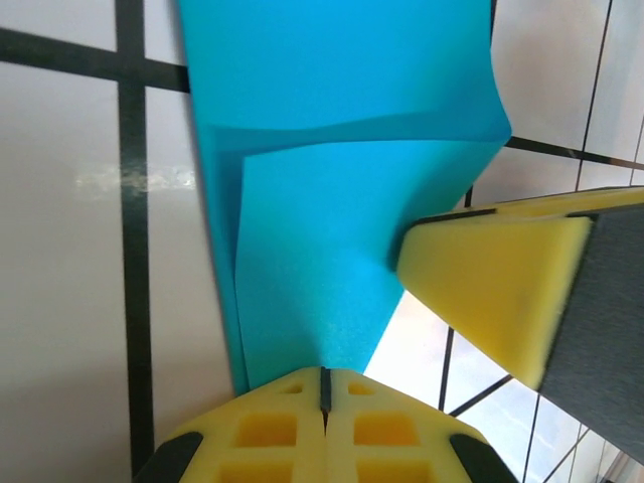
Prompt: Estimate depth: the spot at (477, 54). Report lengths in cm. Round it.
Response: Around 11 cm.

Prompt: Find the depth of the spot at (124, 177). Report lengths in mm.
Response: Around 60 mm.

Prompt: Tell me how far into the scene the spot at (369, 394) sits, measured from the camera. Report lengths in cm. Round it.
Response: Around 8 cm.

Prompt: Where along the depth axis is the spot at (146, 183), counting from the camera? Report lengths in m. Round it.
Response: Around 0.06 m.

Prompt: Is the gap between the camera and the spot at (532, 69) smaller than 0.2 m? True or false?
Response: True.

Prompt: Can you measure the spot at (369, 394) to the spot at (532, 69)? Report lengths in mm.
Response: Around 127 mm.

